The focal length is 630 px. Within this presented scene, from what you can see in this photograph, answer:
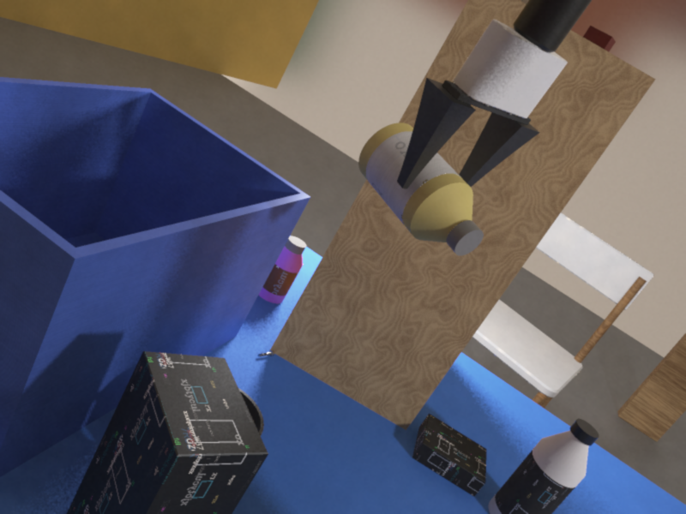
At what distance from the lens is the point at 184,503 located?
0.41 meters

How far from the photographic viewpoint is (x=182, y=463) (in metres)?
0.38

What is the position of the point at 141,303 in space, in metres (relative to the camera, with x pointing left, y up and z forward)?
(0.172, -0.040, 0.538)

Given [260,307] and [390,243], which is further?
[260,307]

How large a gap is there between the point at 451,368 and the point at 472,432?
16.0cm

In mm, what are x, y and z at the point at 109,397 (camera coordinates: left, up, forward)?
(222, -134, 598)

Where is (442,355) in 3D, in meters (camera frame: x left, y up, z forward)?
(-0.126, -0.125, 0.804)

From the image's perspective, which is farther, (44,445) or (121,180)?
(121,180)

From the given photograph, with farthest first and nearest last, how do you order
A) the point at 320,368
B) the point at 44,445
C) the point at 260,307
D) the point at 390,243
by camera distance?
the point at 260,307
the point at 320,368
the point at 390,243
the point at 44,445

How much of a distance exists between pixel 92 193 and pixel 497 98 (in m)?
0.55

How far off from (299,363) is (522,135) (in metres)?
0.43

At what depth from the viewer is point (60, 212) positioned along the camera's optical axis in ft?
2.59

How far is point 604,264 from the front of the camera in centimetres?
213.7

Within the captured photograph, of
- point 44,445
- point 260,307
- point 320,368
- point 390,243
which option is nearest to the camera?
point 44,445

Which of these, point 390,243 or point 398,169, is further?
point 390,243

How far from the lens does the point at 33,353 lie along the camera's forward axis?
1.460 feet

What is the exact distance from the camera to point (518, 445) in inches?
37.97

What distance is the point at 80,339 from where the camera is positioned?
483mm

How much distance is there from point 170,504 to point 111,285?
0.17m

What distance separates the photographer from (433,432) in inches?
32.41

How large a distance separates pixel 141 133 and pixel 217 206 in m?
0.14

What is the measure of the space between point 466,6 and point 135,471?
554 millimetres

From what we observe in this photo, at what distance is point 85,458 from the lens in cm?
55.9
